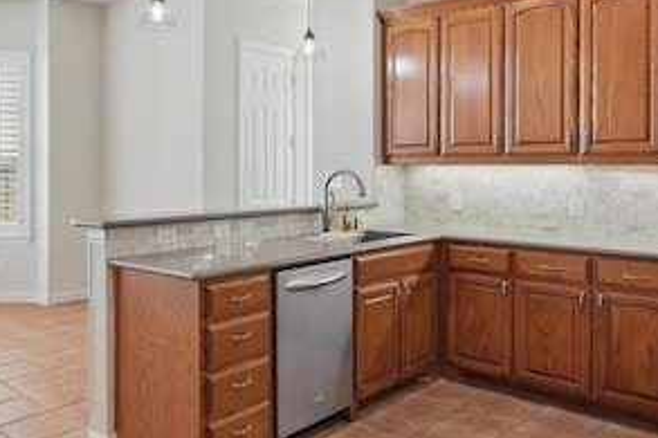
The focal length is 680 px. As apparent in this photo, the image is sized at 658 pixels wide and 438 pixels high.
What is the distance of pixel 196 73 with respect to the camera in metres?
5.57

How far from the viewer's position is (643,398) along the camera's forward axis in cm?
360

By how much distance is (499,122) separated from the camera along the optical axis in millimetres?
4168

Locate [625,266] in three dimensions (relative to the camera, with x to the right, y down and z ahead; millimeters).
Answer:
(1432, 216, 3587)

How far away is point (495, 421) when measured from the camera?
12.1 ft

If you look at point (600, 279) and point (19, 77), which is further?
point (19, 77)

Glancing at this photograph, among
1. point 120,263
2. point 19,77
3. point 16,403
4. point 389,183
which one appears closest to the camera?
point 120,263

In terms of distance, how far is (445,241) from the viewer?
4.17m

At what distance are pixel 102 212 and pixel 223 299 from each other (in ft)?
13.7

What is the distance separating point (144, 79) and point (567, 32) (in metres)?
3.69

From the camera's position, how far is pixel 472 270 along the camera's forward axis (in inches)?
161

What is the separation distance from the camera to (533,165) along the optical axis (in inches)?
167

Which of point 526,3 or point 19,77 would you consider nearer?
point 526,3

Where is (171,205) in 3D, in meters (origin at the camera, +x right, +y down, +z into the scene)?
(-1.41, -0.13, 5.86)

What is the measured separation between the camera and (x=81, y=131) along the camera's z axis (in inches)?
247

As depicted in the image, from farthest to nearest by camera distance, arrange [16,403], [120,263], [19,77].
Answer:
[19,77] > [16,403] > [120,263]

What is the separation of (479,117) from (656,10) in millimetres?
1067

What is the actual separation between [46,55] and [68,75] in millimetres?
282

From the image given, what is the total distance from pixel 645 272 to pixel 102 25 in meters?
5.17

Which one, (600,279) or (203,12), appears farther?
(203,12)

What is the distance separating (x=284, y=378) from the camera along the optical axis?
10.4ft

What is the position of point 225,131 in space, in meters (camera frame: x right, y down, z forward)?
(-0.92, -0.77, 5.77)

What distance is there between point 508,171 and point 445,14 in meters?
1.07
